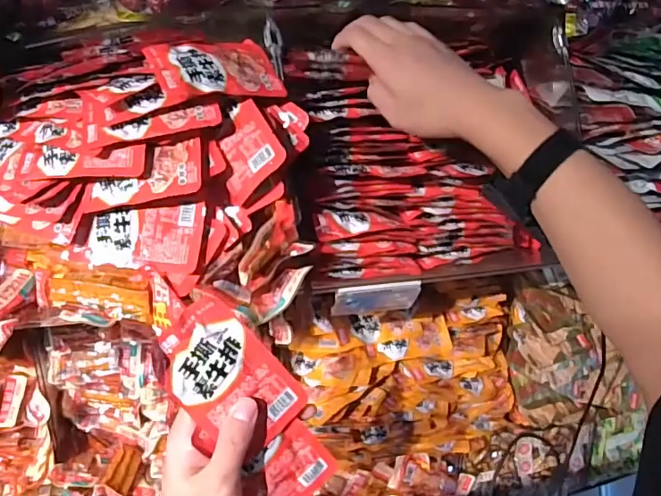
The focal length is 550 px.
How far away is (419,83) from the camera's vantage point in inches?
16.61

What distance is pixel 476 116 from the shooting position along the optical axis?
0.406 metres

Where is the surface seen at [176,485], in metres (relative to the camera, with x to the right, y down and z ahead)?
(-0.096, 0.155, 0.325)

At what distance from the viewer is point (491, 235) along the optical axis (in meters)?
0.548

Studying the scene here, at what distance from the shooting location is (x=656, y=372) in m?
0.303

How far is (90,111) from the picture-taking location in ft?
1.320

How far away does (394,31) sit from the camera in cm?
45.2

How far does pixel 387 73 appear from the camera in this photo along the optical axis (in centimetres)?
43.4

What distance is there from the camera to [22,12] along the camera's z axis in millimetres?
395

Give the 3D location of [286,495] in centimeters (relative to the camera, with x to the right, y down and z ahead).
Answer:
(-2.6, 18.0, 37.6)

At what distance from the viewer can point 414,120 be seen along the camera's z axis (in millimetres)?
436
